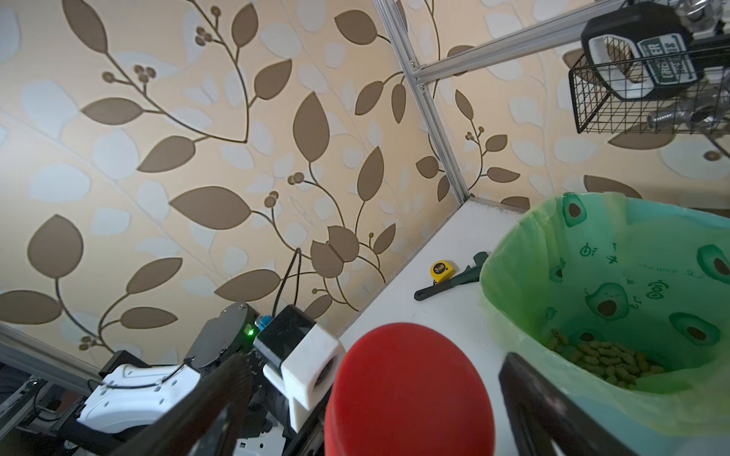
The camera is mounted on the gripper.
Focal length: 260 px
Operator: whats the distance gripper tips -> the red screw lid at column 410, row 391
Robot: about 0.02 metres
